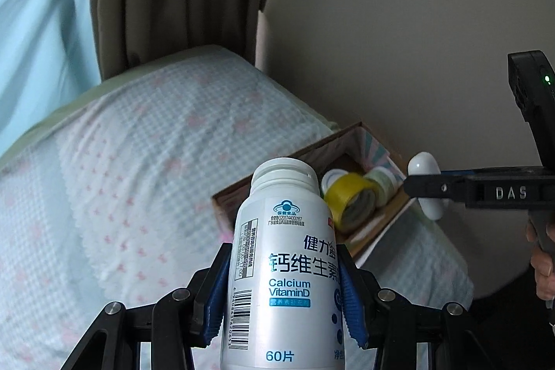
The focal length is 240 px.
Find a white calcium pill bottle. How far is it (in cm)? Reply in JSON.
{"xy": [284, 273], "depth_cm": 8.4}
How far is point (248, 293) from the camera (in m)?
0.083
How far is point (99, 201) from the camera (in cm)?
35.3
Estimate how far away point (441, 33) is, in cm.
37.1
